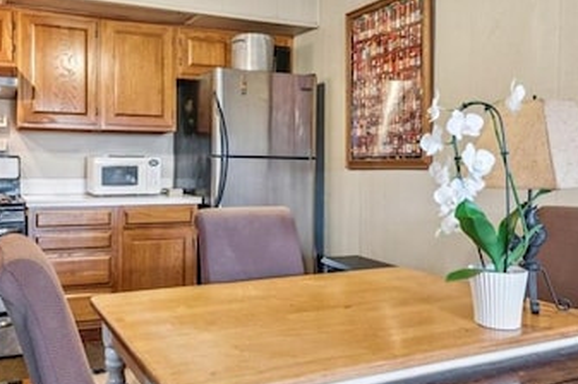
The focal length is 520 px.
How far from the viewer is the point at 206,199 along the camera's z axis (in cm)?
354

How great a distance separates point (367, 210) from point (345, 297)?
195cm

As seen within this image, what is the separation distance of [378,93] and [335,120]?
493mm

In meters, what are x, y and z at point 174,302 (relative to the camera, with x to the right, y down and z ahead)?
(-0.34, 0.32, 1.46)

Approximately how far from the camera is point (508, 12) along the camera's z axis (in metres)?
2.65

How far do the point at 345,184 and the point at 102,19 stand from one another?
205 cm

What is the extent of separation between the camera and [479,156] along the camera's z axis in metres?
1.24

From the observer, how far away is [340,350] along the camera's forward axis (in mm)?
1097

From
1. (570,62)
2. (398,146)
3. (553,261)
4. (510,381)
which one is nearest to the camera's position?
(510,381)

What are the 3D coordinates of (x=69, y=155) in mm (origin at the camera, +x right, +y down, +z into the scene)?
(-1638, -276, 3613)

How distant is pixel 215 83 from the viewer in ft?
11.3

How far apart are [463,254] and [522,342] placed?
167cm

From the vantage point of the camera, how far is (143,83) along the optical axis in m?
3.53

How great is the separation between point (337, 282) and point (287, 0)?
8.64 feet

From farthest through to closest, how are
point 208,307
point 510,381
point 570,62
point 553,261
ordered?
point 570,62, point 553,261, point 208,307, point 510,381

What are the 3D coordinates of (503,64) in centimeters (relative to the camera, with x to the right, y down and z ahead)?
(99, -61, 268)

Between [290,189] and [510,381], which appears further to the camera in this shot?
[290,189]

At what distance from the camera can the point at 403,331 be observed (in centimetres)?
126

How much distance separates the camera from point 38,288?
0.80 m

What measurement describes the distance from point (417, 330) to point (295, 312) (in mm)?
303

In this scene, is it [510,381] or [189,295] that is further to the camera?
[189,295]

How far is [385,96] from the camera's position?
3.34 m

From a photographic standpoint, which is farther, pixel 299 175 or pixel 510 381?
pixel 299 175
